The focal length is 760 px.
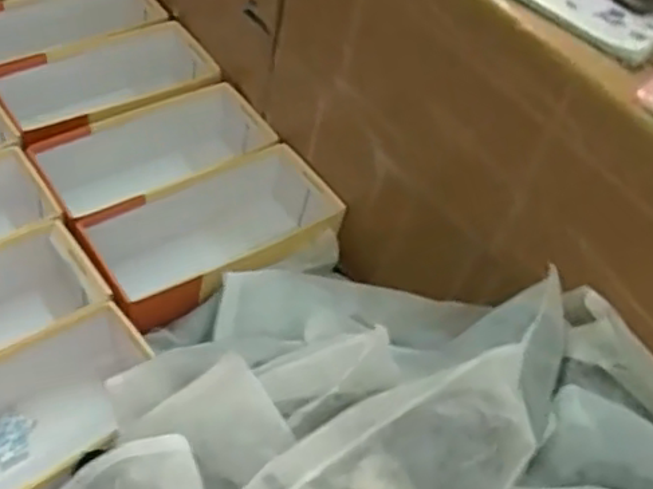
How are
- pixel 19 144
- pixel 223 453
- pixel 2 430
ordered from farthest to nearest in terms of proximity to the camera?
pixel 19 144 > pixel 2 430 > pixel 223 453

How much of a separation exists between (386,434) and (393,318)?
0.235 m

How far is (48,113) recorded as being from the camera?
1005mm

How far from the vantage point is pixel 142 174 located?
99.4 centimetres

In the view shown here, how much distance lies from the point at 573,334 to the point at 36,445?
50.4 centimetres

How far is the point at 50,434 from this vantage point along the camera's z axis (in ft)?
2.403

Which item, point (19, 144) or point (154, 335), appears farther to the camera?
point (19, 144)

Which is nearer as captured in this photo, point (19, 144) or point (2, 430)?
point (2, 430)

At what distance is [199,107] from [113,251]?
0.243 m

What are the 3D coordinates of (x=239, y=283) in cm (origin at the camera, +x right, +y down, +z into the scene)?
(-8.6, 3.8, 73.9)

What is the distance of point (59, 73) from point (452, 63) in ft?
1.880

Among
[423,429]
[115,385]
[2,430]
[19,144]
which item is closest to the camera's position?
[423,429]

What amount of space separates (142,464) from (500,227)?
379mm

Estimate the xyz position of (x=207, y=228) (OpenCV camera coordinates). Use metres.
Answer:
(-0.149, -0.020, 0.938)

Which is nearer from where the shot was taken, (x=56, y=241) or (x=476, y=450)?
(x=476, y=450)

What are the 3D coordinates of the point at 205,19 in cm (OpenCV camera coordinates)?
(-18.3, -34.2, 113.4)

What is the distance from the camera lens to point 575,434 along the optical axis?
57.6 cm

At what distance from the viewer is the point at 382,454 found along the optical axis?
50.7 centimetres

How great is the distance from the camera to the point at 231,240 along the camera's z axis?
1.000 meters

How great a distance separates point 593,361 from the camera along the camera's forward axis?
2.043ft

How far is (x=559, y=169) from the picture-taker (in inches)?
24.80

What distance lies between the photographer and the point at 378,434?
0.511 meters

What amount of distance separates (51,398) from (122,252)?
195mm
